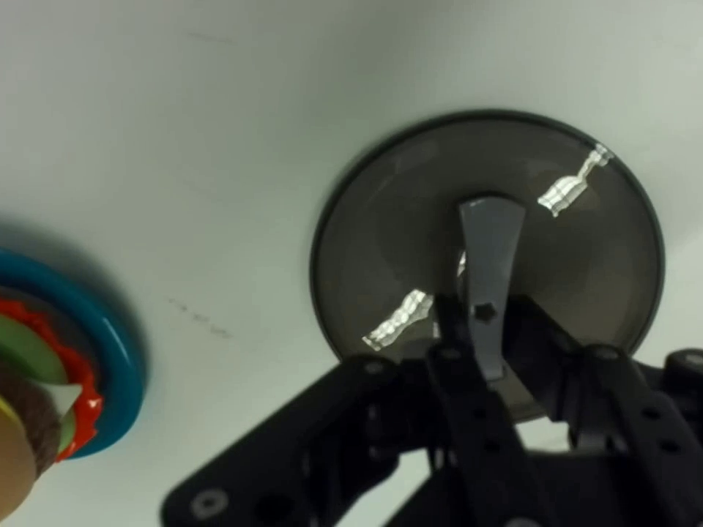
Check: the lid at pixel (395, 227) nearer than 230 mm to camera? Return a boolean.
true
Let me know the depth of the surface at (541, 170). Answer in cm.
15.4 cm
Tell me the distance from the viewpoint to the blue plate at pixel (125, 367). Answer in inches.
7.7 in
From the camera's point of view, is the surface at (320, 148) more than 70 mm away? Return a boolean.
true
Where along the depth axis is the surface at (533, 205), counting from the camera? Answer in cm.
15.8 cm
